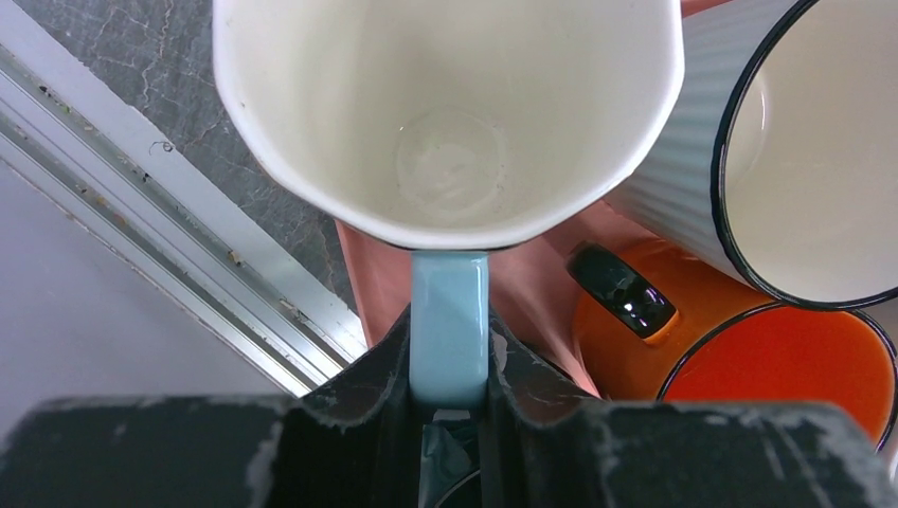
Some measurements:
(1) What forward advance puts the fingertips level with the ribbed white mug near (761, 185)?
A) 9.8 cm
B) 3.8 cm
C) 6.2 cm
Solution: C
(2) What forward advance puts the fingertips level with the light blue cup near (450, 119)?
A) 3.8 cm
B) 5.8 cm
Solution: B
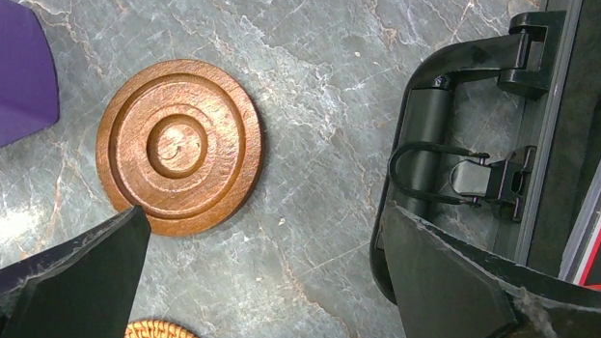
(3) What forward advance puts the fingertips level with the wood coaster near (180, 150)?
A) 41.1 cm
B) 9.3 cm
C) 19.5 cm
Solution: B
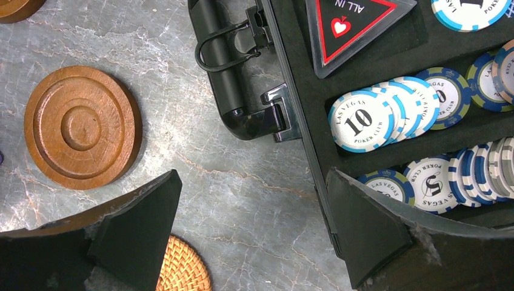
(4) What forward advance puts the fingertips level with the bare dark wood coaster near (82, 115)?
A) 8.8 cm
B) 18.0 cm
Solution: A
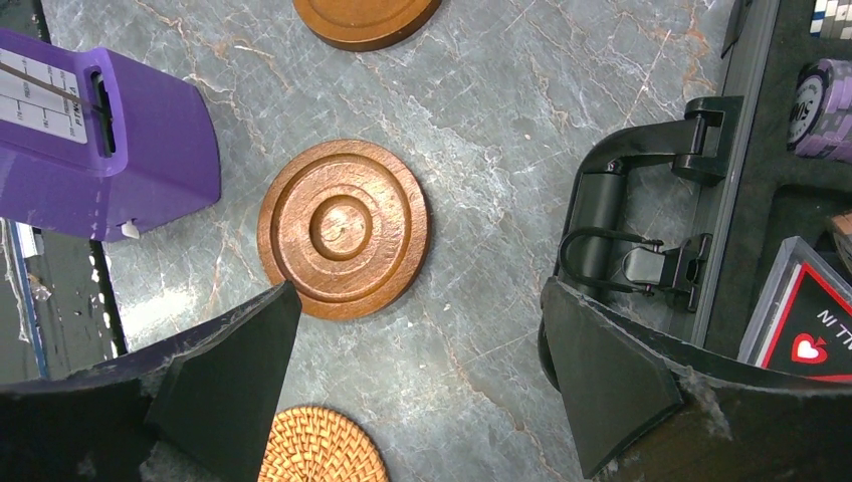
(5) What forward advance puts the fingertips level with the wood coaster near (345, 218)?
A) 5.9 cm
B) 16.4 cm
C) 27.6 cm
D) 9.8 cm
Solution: D
